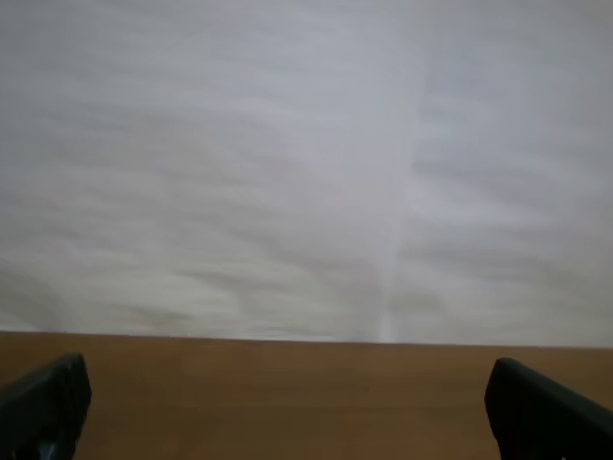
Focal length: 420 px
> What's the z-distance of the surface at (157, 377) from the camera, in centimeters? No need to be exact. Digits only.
56
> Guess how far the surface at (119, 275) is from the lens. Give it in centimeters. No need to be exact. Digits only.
63
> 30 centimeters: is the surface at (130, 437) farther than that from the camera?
Yes.
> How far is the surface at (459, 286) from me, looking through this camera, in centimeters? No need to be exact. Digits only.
72
